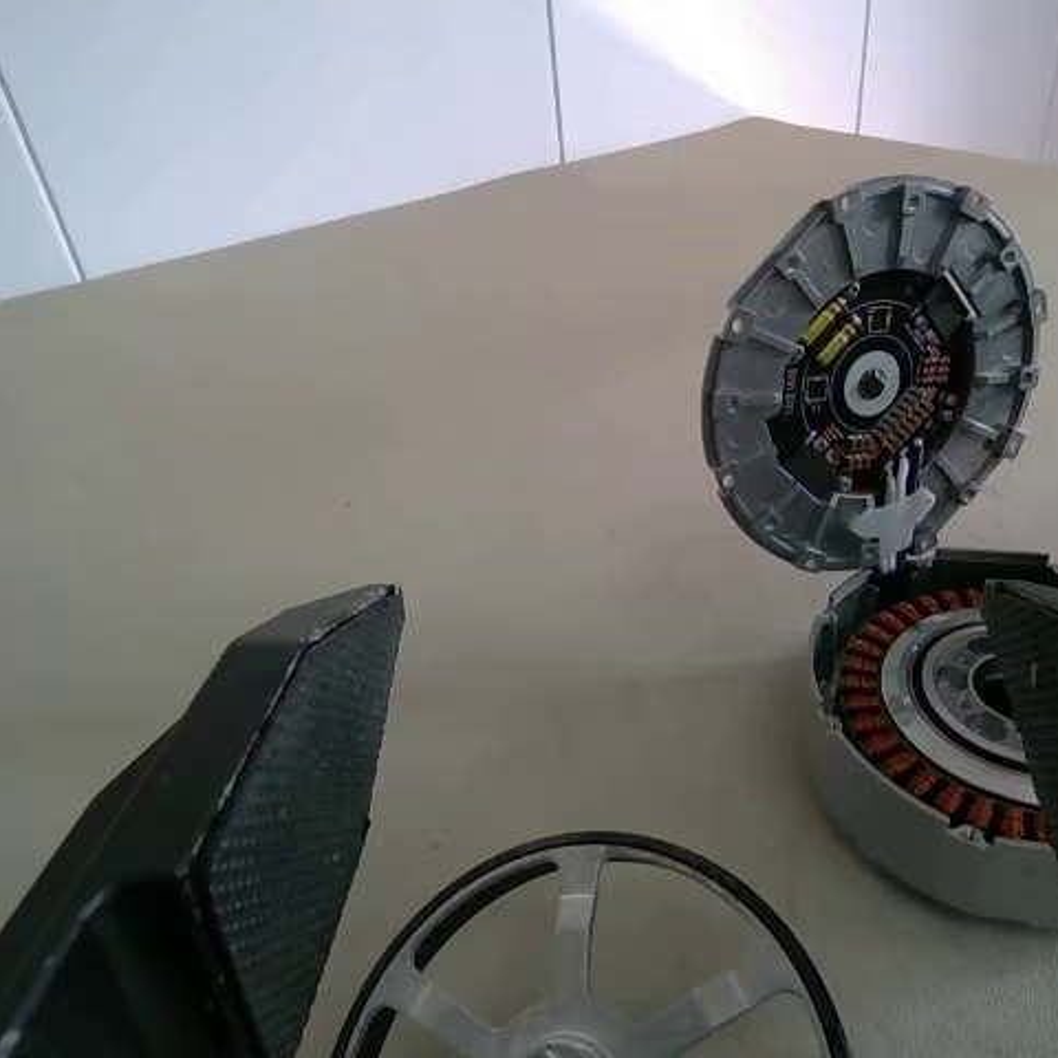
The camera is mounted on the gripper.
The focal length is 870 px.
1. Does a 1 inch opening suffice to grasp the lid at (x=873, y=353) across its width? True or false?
False.
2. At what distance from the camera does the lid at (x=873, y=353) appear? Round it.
0.18 meters.
